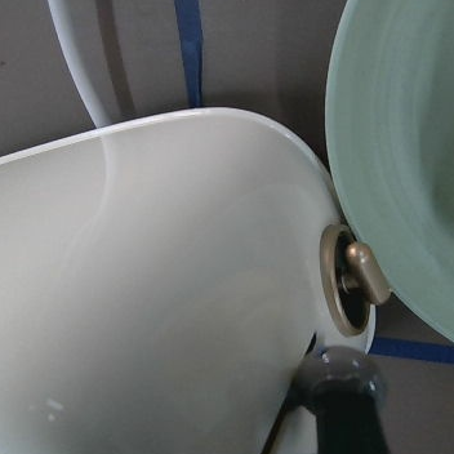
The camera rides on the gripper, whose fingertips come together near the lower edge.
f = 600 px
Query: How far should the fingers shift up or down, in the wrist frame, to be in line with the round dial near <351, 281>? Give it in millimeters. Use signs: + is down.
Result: -32
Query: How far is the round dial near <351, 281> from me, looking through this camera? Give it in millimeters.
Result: 203
